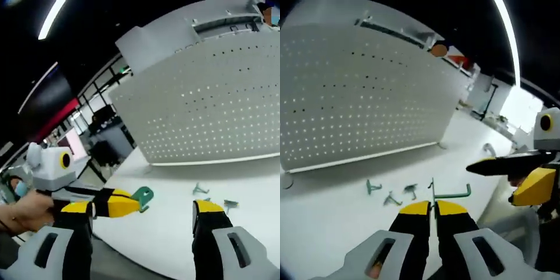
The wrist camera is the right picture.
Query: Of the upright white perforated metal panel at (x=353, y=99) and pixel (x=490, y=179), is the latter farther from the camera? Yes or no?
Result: Yes
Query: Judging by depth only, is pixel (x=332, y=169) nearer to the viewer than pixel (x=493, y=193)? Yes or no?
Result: Yes
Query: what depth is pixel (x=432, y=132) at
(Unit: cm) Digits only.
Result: 56.6
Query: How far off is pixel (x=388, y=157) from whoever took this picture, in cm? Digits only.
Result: 43.9
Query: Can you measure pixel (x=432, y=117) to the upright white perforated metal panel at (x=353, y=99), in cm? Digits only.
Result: 32.8
